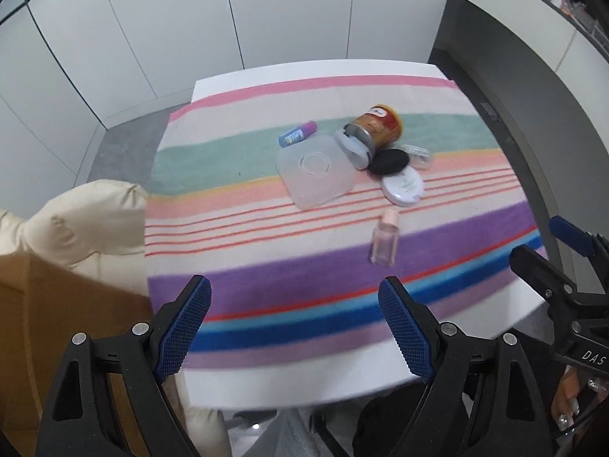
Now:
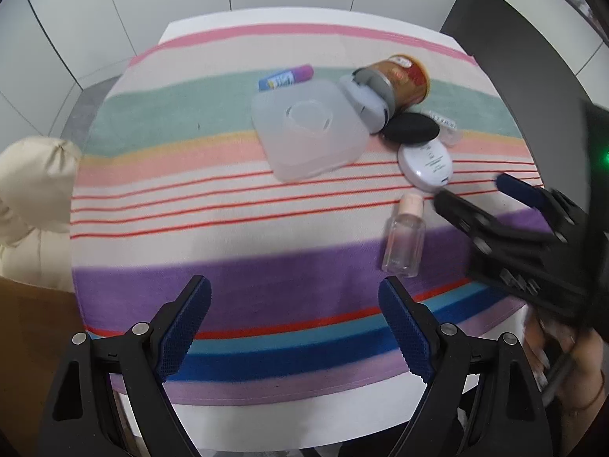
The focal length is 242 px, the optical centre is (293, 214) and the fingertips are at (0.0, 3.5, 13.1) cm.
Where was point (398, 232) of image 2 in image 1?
[381, 237]
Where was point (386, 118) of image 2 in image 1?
[369, 158]
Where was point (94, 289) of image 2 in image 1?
[166, 291]
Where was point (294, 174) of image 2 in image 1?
[309, 204]
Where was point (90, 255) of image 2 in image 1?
[164, 267]
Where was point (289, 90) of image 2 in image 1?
[300, 145]
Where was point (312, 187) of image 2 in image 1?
[322, 212]
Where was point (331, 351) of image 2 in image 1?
[340, 319]
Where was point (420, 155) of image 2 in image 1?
[396, 181]
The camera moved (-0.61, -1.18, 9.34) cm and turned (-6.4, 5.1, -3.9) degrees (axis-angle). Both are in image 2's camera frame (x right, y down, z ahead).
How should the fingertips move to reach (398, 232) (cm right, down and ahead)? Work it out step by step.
Match in image 1: (381, 237)
Lens distortion: small
With the camera's turn undone = (381, 237) rotated by (6.4, -5.1, 3.9) degrees = (356, 215)
Shift in x = 356 - 398 = -42 px
Pixels from centre = 356 - 293 = 63 px
Depth = (focal length × move right - pixels from centre × move ahead) / shift = (242 × (-0.61) - 63 × 9.34) / (-42) = (-147.62 - 588.42) / (-42) = -736.04 / (-42) = 17.5 cm
Right of the camera ≈ 8.1 cm
Down from the camera ≈ 1.4 cm
From the fingertips = (right, down, depth) - fingertips = (8.1, 1.4, 17.5) - (0.0, 3.5, 13.1) = (8.1, -2.1, 4.4) cm
Between the fingers? no
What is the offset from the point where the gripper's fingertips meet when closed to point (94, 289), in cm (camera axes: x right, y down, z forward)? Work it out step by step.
Match in image 1: (166, 291)
Lens distortion: too large to triangulate
Estimated depth ≈ 14.1 cm
Right of the camera ≈ -16.4 cm
Down from the camera ≈ 6.2 cm
From the fingertips = (right, down, depth) - fingertips = (-16.4, 6.2, 14.1) - (0.0, 3.5, 13.1) = (-16.4, 2.7, 1.0) cm
Between the fingers? no
